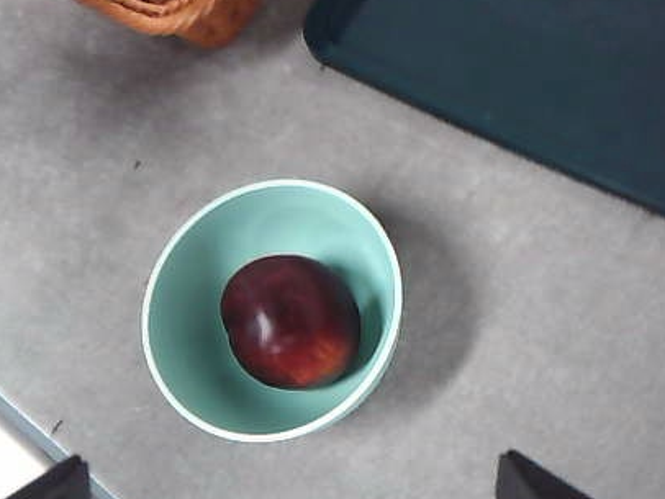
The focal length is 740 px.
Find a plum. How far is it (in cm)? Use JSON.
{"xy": [289, 311], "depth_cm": 30.9}
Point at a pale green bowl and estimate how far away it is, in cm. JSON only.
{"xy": [277, 216], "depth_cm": 35.8}
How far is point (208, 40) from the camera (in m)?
0.432
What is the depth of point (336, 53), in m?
0.411
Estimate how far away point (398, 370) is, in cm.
35.0
